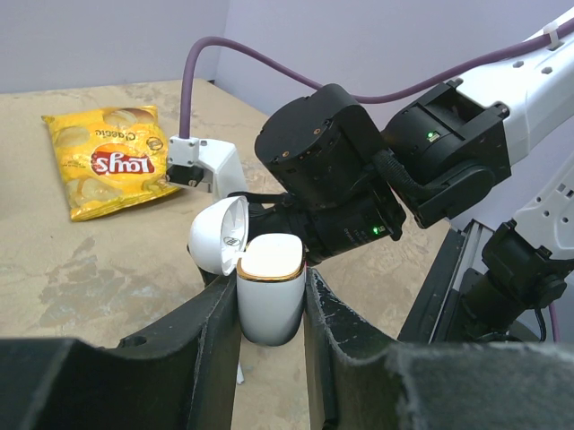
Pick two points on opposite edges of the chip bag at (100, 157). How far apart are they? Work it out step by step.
True size ≈ 15.7 cm
Edge pixels: (59, 169), (165, 139)
Apparent size = √((165 - 59)² + (169 - 139)²) = 110 px
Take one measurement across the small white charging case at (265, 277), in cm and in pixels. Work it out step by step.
True size ≈ 4.8 cm
Edge pixels: (215, 203), (298, 325)
Apparent size = √((298 - 215)² + (325 - 203)²) = 148 px
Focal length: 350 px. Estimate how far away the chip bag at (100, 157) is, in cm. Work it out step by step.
Distance from the camera = focal length × true size / apparent size = 350 × 15.7 / 110 = 50.0 cm
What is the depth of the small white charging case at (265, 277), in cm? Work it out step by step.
Distance from the camera = focal length × true size / apparent size = 350 × 4.8 / 148 = 11.4 cm
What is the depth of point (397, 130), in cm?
25.9
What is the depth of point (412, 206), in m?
0.232
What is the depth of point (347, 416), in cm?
5.2
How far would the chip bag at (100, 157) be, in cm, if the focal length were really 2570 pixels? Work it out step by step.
Distance from the camera = focal length × true size / apparent size = 2570 × 15.7 / 110 = 366.8 cm
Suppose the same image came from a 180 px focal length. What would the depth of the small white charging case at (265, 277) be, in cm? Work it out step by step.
Distance from the camera = focal length × true size / apparent size = 180 × 4.8 / 148 = 5.8 cm
